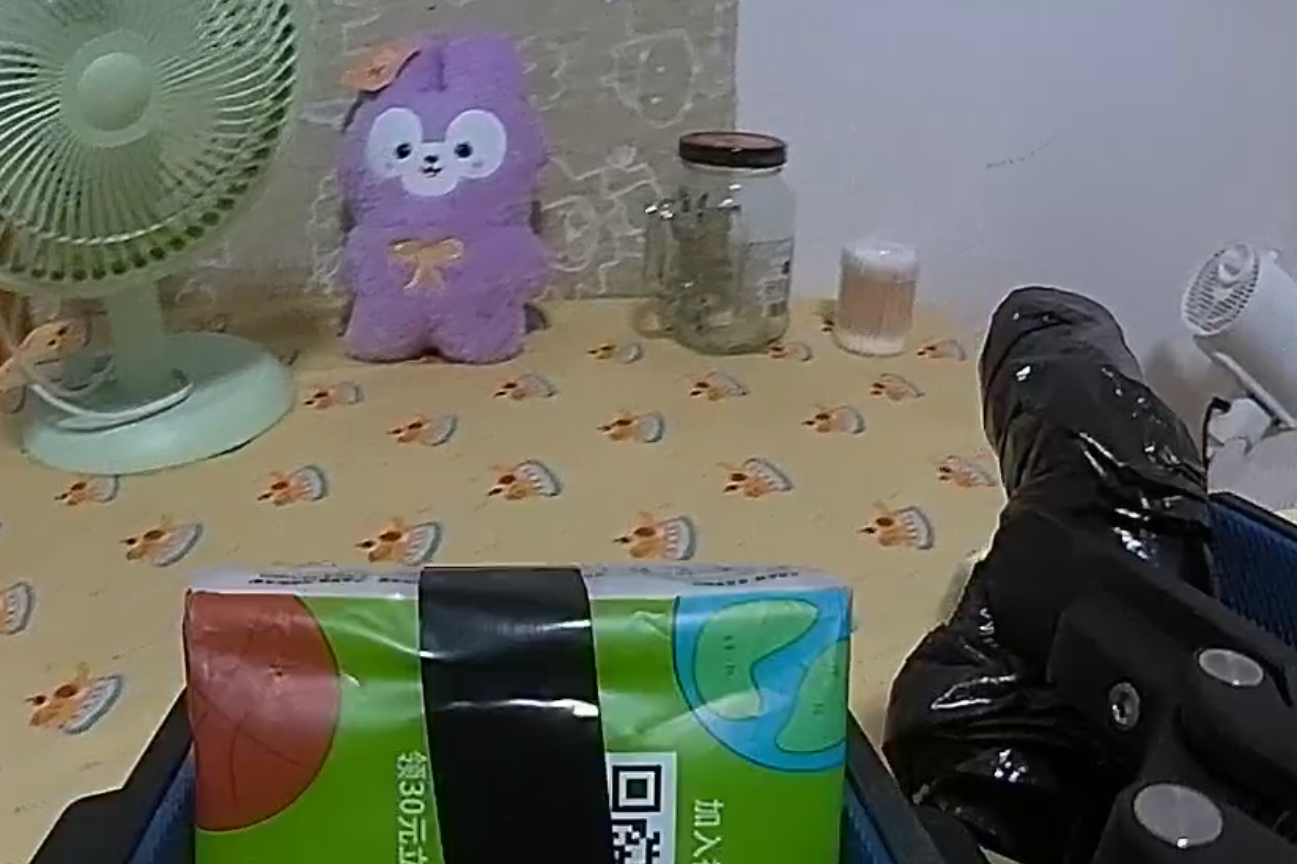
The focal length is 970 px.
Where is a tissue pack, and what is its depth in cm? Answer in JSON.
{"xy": [521, 809], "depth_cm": 9.4}
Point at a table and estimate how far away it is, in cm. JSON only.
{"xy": [340, 518], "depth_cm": 46.3}
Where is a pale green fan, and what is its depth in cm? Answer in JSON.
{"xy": [96, 140], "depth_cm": 39.1}
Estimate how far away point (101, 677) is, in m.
0.36
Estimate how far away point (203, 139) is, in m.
0.44
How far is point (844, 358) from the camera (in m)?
0.64
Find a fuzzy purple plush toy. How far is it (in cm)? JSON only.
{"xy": [443, 219], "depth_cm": 59.9}
